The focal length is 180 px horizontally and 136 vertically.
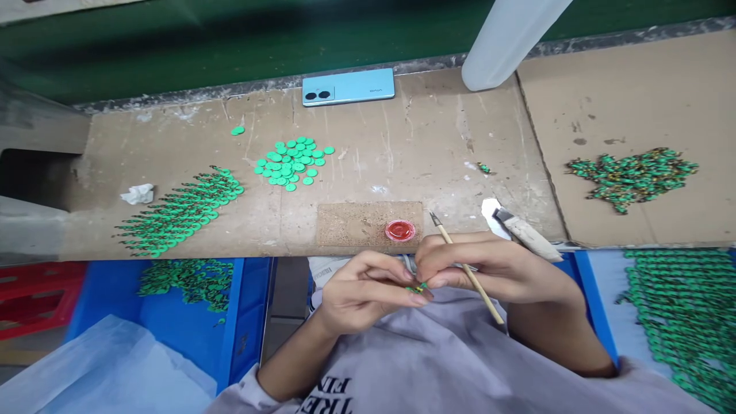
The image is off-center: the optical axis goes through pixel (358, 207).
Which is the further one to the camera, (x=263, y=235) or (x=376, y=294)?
(x=263, y=235)

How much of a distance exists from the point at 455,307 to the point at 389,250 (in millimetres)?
188

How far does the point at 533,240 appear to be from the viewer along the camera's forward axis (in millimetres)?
242

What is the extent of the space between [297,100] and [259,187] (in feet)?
0.721

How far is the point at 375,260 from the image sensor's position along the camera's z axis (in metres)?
0.168

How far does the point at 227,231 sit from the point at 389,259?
286 millimetres

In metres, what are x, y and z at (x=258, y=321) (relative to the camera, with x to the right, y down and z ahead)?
(-0.258, 0.393, 0.474)

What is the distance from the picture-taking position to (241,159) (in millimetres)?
326

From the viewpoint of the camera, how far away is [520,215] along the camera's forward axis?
258mm

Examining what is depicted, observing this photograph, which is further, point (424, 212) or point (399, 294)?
point (424, 212)

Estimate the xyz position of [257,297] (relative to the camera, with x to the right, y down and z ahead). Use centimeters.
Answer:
(-25.9, 30.9, 47.2)

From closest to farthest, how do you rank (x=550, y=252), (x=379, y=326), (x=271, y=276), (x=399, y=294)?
(x=399, y=294)
(x=550, y=252)
(x=379, y=326)
(x=271, y=276)

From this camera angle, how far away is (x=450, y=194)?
0.275 meters

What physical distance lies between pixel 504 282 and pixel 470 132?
0.280 metres

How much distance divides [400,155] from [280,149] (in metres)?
0.206

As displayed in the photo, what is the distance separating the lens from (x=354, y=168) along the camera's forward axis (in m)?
0.300

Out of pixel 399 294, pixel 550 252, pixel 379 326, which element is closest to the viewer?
pixel 399 294

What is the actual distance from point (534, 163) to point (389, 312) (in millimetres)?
330

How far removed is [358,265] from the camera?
0.176 metres

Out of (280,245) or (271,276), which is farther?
(271,276)

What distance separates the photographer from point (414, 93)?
1.010ft

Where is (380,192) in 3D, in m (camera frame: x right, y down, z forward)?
(0.036, -0.031, 0.288)

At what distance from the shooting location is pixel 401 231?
0.881 ft
